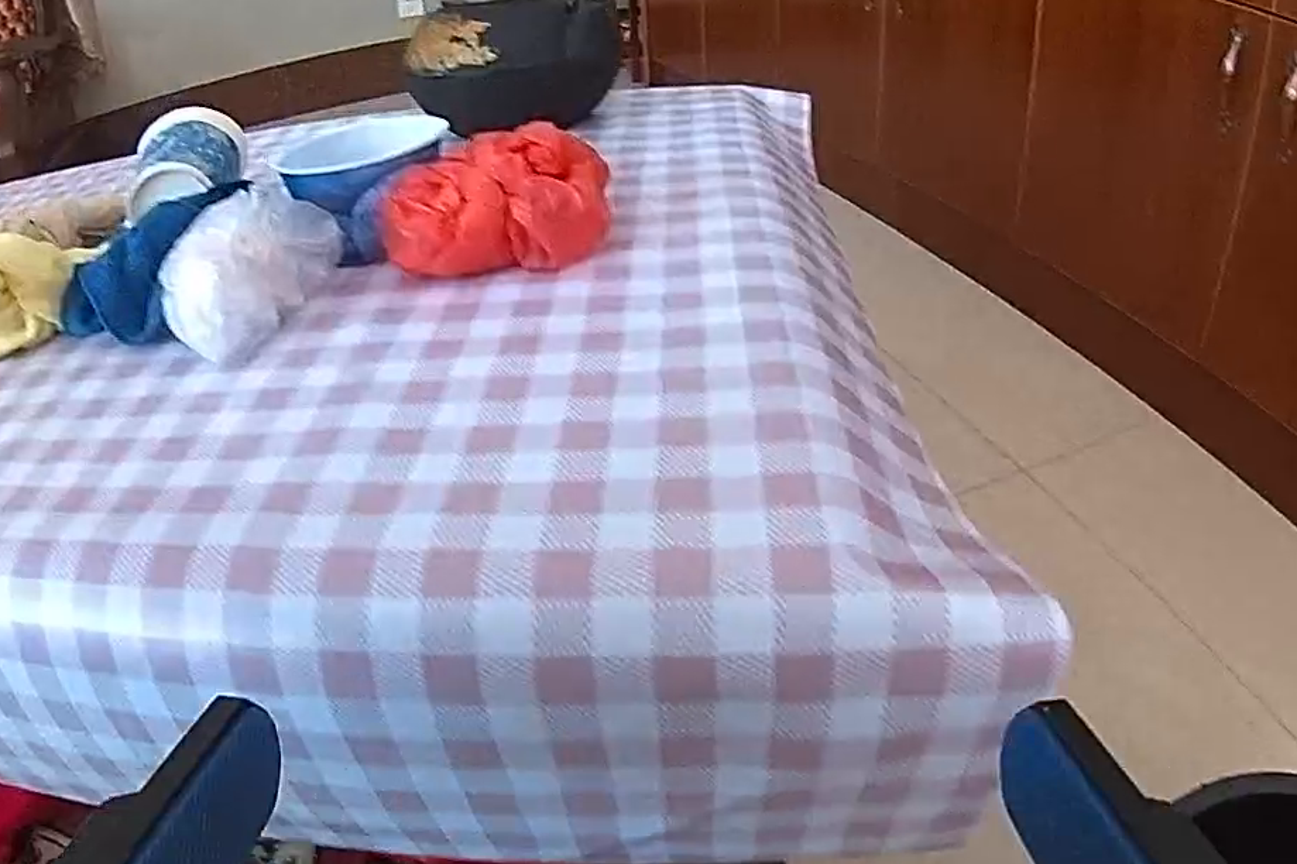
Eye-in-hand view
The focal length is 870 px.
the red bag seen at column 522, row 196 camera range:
337 mm
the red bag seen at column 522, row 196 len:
92 mm
